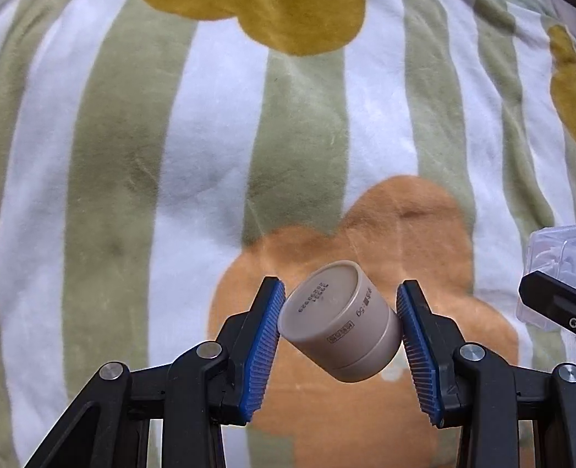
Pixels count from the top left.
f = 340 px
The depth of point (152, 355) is 0.21 m.
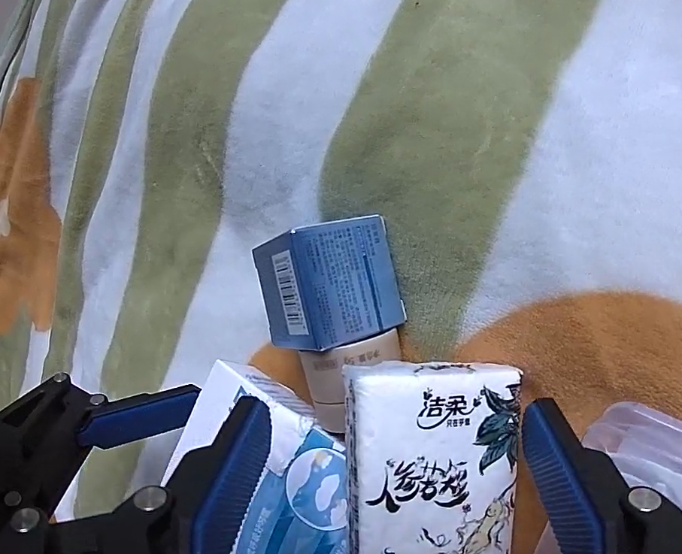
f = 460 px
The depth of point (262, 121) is 0.19 m.
